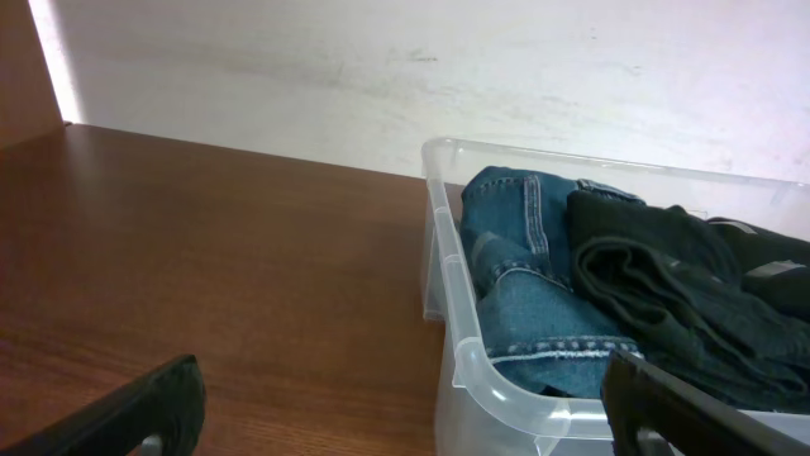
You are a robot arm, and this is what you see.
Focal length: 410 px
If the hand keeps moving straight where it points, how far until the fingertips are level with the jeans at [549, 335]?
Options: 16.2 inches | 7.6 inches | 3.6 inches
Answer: 3.6 inches
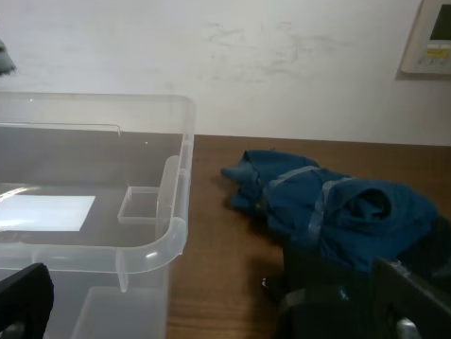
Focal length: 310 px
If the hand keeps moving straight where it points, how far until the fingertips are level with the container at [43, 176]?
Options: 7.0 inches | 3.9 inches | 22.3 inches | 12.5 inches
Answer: 12.5 inches
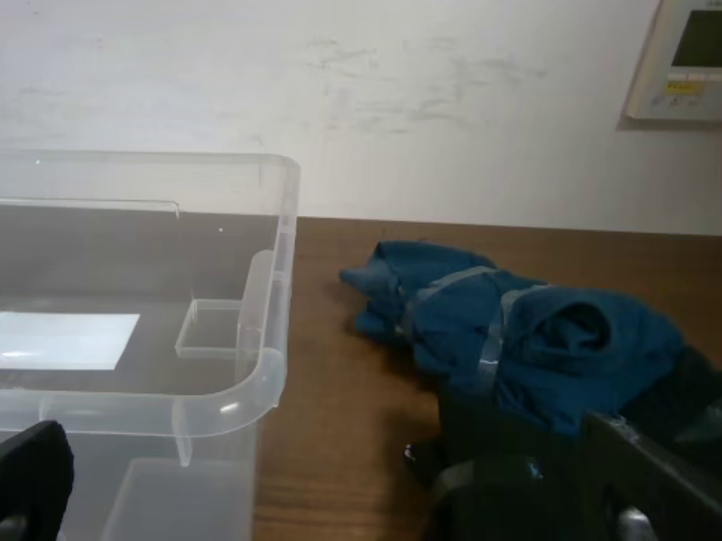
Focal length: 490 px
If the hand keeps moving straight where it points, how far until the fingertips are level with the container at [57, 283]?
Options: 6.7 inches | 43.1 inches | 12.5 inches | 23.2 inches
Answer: 12.5 inches
